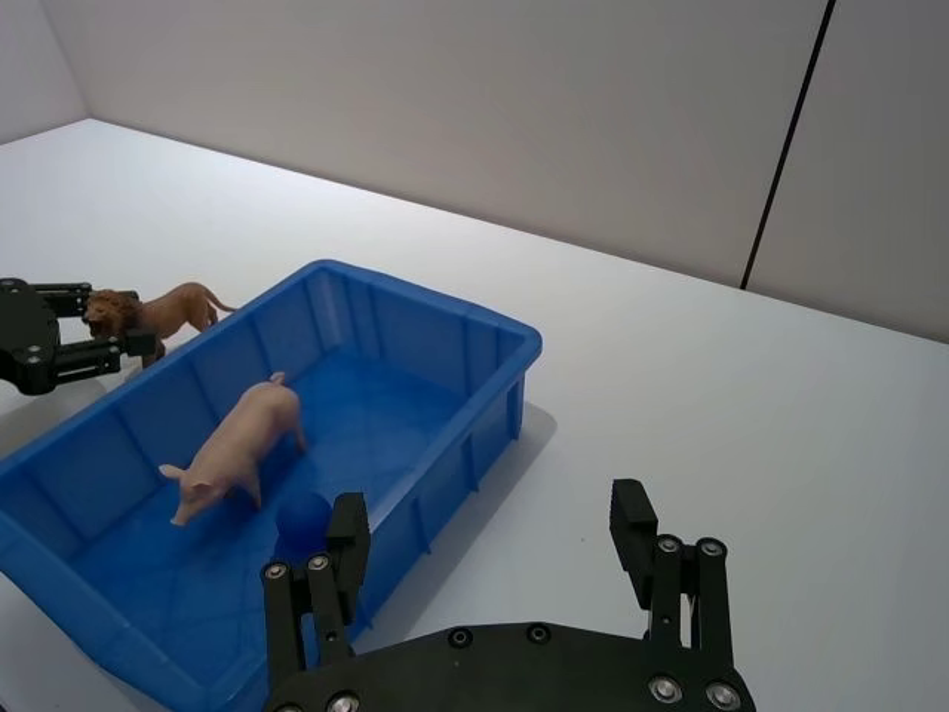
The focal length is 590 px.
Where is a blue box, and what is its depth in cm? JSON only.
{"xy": [407, 374], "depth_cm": 41.1}
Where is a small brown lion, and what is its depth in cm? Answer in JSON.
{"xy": [113, 312], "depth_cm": 38.0}
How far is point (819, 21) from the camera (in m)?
0.368
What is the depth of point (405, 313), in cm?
37.9
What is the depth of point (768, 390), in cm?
39.3
